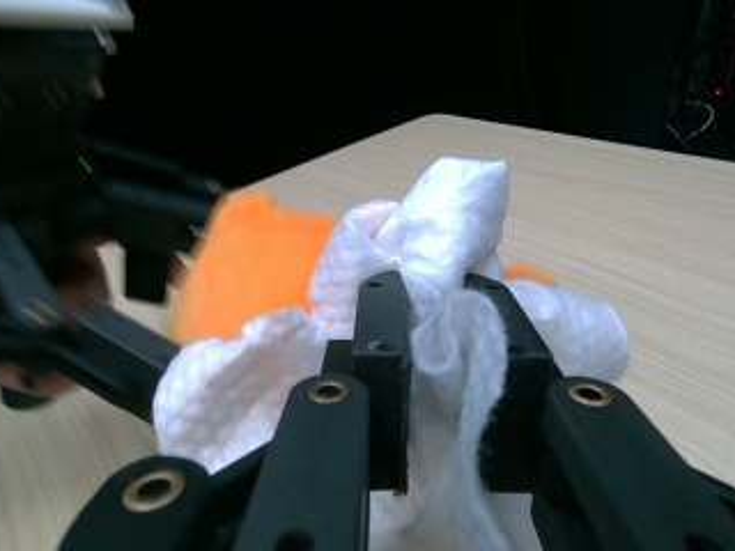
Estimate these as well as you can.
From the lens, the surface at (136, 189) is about 0.190 m away.
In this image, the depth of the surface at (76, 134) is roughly 0.189 m.
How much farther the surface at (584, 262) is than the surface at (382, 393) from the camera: 0.279 m.
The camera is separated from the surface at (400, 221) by 0.117 m.
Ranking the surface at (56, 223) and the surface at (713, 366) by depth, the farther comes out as the surface at (713, 366).
